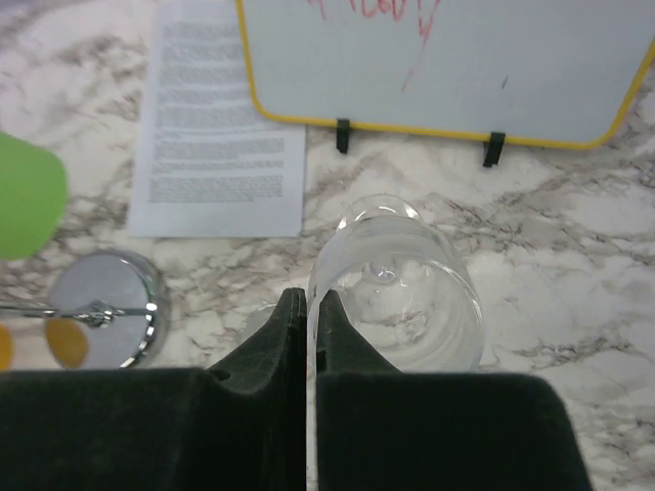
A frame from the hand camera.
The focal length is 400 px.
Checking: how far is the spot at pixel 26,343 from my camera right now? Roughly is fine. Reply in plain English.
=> Roughly 18 in.
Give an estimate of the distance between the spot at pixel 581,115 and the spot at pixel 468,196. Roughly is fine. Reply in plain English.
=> 5 in
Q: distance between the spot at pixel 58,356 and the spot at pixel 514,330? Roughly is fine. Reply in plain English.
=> They're about 19 in apart.
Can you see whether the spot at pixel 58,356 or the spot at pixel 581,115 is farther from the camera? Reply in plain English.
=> That's the spot at pixel 58,356.
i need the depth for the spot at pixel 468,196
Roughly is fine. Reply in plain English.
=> 16 in, roughly.
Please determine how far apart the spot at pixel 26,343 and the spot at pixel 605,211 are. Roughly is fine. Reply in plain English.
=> Roughly 25 in in a straight line.
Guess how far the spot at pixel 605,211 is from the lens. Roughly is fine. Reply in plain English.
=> 15 in.
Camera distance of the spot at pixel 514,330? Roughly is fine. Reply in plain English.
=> Approximately 15 in.
